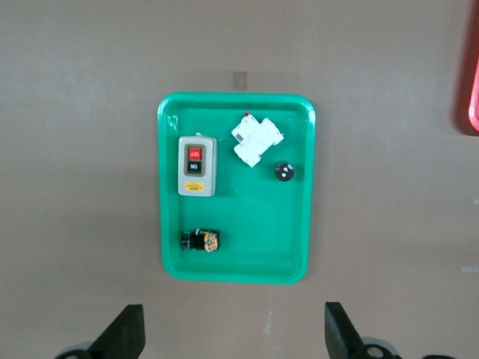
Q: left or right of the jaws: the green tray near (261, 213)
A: Right, I think.
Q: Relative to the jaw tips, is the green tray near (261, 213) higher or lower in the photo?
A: In the photo, the green tray near (261, 213) appears higher than the jaw tips.
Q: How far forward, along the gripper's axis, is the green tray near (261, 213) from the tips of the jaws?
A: 39.9 cm.
